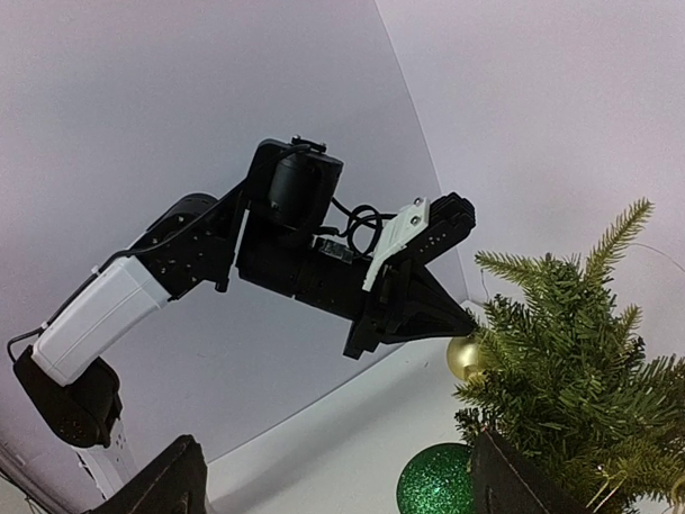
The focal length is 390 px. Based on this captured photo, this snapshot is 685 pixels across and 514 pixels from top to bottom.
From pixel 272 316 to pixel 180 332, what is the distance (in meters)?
0.167

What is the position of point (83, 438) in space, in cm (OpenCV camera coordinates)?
(-27.6, 19.2, 31.8)

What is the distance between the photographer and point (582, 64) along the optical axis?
1.258 ft

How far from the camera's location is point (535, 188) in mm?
561

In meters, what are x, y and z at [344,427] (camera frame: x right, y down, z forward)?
(0.004, 0.318, 0.674)

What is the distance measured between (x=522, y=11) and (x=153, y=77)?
0.544 m

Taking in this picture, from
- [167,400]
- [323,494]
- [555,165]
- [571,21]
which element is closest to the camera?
[571,21]

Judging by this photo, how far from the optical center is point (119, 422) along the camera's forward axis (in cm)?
38.9

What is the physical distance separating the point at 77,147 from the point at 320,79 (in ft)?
1.365

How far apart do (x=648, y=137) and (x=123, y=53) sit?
73.6cm

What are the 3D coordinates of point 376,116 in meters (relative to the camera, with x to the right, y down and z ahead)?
(0.062, -0.260, 0.683)

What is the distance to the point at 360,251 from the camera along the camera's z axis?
31.9 cm

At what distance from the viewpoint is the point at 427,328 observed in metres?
0.326

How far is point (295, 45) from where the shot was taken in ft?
1.925

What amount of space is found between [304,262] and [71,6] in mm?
567

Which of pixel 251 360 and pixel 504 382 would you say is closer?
pixel 504 382

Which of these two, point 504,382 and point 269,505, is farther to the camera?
point 269,505

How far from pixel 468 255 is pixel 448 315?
542mm

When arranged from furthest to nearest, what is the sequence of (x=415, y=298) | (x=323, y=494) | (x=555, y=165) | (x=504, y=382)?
(x=323, y=494)
(x=555, y=165)
(x=415, y=298)
(x=504, y=382)

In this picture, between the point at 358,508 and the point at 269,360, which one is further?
the point at 269,360

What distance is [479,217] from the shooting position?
28.50 inches

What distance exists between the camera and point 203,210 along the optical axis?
0.938ft

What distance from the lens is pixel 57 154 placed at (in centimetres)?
46.6
